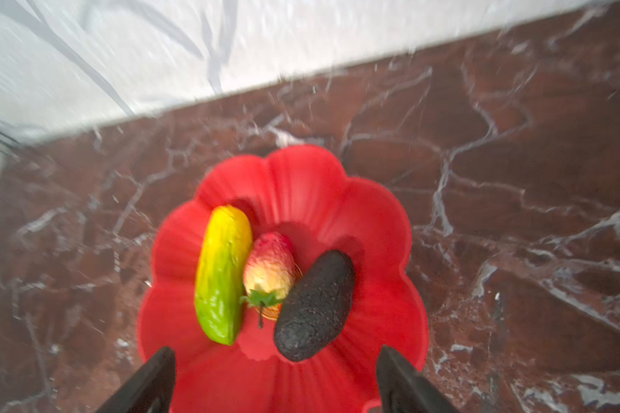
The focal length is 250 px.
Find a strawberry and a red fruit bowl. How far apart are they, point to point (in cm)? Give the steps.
Strawberry: pixel (271, 272), depth ≈ 21.6 cm
Red fruit bowl: pixel (242, 391), depth ≈ 21.8 cm
Difference across the image ≈ 10.1 cm
Depth difference = 21.8 − 21.6 = 0.2 cm
Straight-line distance = √(difference across the image² + depth difference²) = √(10.1² + 0.2²) = 10.1 cm
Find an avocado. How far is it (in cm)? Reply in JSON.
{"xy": [316, 309], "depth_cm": 19.0}
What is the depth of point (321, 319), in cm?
18.8
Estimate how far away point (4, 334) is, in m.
0.37
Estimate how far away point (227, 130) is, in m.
0.37
